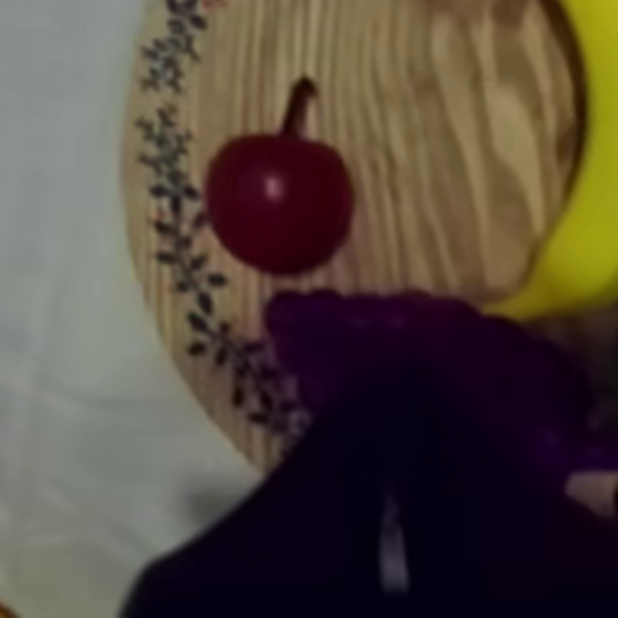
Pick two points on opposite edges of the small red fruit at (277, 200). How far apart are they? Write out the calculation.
True size: about 5.1 cm
Endpoints: (225, 246), (334, 152)
Size in pixels = sqrt((334 - 225)^2 + (246 - 152)^2) = 144 px
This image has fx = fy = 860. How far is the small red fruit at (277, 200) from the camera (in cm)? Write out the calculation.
Distance from the camera = focal length * true size / size in pixels = 860 * 5.1 / 144 = 30.5 cm
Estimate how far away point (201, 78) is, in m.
0.335
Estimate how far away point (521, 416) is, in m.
0.259
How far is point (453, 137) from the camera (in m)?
0.318
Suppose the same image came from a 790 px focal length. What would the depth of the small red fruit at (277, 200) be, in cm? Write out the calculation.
Distance from the camera = focal length * true size / size in pixels = 790 * 5.1 / 144 = 28.0 cm
